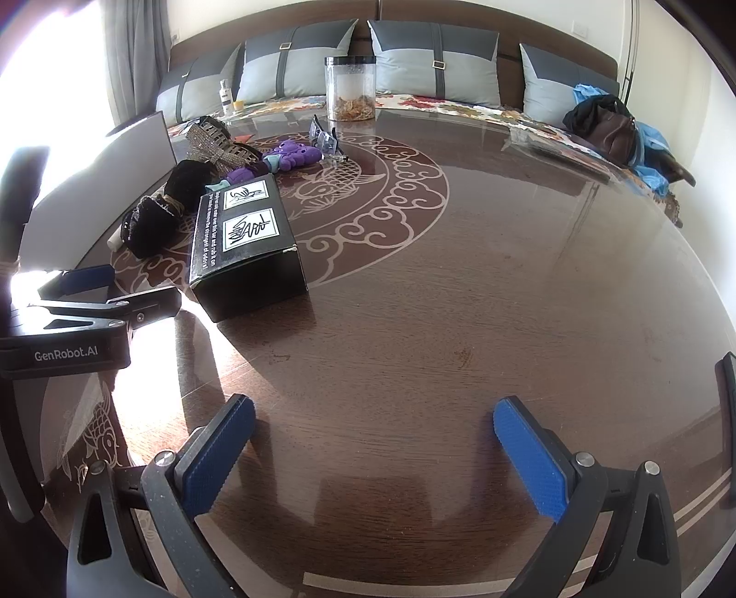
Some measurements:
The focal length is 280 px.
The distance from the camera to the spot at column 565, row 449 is 66mm.
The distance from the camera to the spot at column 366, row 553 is 77mm.
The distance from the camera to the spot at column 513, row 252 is 175mm.
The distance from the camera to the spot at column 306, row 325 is 139mm.
